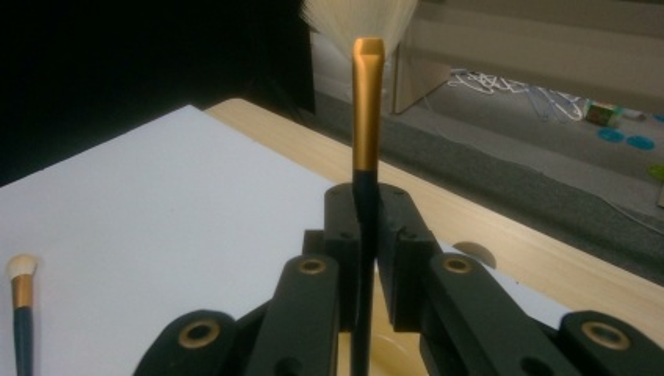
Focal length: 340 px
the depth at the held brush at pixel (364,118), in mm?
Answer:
Approximately 86 mm.
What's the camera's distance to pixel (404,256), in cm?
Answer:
Approximately 7.5 cm.
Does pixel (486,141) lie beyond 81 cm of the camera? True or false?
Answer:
True.
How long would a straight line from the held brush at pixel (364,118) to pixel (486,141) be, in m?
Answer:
Approximately 1.817 m.
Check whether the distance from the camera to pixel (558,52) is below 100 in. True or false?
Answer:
True.
